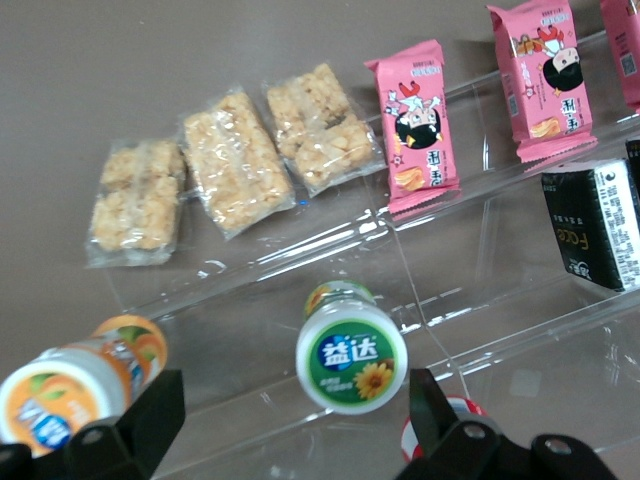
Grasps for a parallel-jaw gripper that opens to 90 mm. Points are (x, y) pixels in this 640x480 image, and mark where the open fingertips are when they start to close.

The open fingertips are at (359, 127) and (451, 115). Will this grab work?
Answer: Yes

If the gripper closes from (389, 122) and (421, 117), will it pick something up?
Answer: No

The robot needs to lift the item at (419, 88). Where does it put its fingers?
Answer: [[360, 152], [456, 124]]

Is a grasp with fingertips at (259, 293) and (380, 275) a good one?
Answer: No

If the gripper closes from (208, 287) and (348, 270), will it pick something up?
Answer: No

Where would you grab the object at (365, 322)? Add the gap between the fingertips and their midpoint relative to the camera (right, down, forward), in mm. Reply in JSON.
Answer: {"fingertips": [[281, 356], [414, 327]], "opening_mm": 77, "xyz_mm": [14, 58, 219]}

